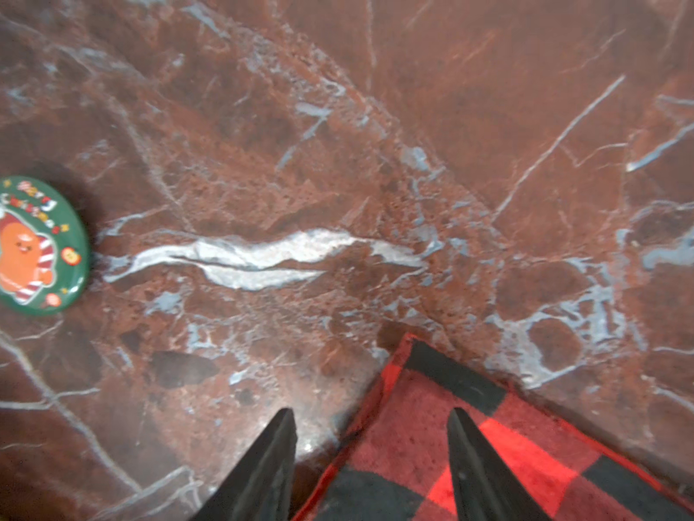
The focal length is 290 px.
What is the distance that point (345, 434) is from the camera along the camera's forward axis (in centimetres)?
11.5

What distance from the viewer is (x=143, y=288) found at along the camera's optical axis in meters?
0.122

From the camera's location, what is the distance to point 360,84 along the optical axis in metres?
0.102

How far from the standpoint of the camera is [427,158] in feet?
0.332

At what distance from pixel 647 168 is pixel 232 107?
14.6 centimetres

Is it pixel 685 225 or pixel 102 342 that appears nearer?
pixel 685 225

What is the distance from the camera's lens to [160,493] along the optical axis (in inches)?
5.14

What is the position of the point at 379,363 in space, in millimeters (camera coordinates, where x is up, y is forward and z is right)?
(-36, 111, 13)

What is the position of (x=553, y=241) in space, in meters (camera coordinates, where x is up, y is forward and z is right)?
(0.006, 0.097, 0.073)

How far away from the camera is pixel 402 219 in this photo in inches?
4.11

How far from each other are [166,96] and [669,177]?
179 millimetres

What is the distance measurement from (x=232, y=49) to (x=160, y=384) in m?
0.123

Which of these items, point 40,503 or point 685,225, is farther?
point 40,503

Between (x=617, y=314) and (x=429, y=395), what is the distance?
7.2 cm

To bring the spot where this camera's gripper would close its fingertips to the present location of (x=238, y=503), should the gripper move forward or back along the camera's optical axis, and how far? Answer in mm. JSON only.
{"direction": "back", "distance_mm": 32}

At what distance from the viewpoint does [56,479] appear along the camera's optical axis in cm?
13.8

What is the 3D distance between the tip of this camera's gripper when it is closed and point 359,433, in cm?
2.3

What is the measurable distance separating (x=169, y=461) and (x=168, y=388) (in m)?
0.030

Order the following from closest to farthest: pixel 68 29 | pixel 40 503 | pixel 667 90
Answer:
pixel 667 90 → pixel 68 29 → pixel 40 503

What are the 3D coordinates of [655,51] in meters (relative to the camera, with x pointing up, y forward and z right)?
(0.064, 0.087, 0.101)

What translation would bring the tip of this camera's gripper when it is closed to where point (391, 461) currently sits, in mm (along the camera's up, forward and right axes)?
(-19, 13, 9)

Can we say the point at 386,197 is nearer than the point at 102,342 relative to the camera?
Yes

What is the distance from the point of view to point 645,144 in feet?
0.293

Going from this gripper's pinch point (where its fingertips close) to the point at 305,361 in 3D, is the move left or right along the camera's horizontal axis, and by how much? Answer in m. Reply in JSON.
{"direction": "left", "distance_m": 0.023}

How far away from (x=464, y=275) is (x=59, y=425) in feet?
0.581

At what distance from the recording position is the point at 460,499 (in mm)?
80

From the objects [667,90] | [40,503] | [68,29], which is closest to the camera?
[667,90]
